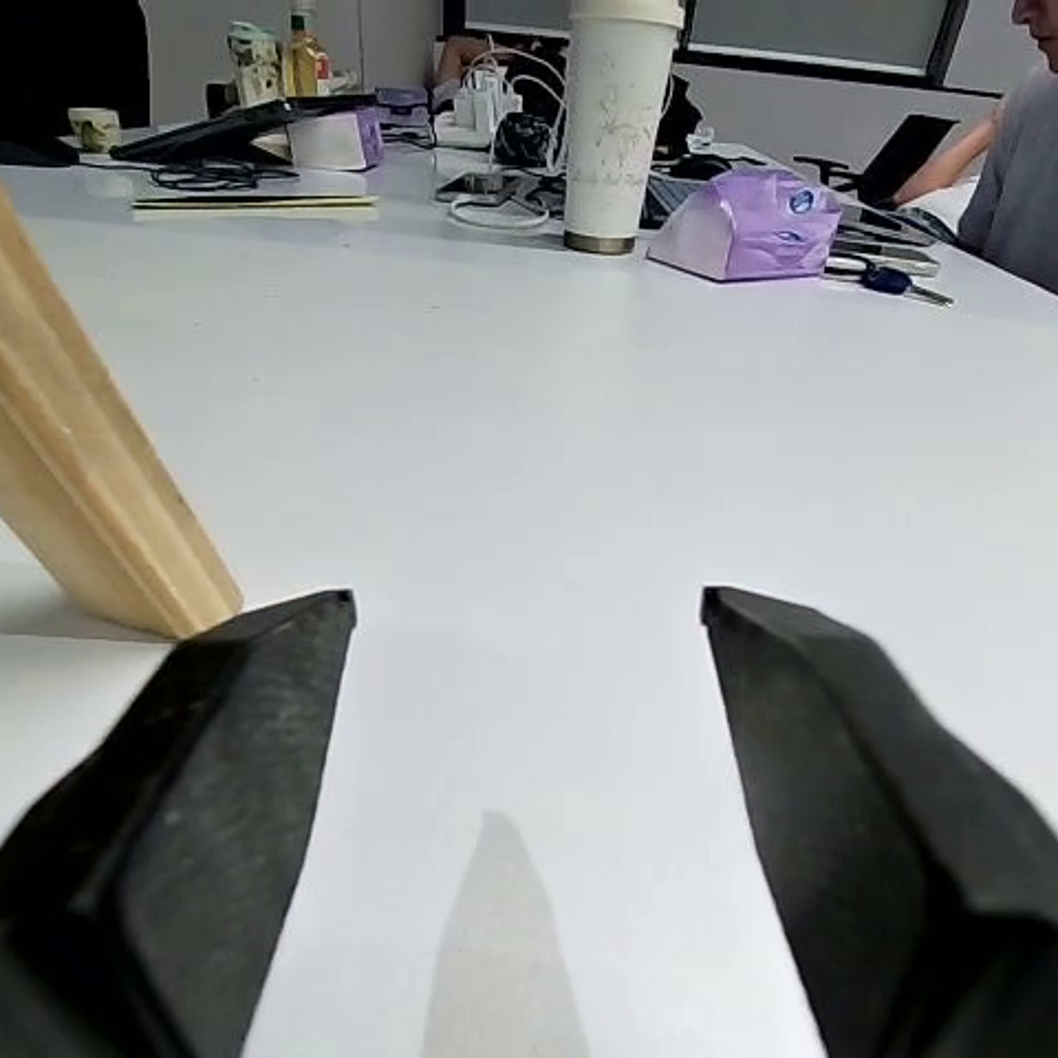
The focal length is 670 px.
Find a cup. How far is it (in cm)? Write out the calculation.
Location: (613, 120)
Edges: (568, 123), (658, 128)
Size in the image = √((658 - 568)² + (128 - 123)²) = 90 px
Real size ≈ 6.9 cm
Distance = focal length × real size / size in the image = 670 × 6.9 / 90 = 51.4 cm
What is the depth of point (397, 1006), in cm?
11.3
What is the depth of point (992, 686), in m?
0.184
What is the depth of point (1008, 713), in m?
0.177
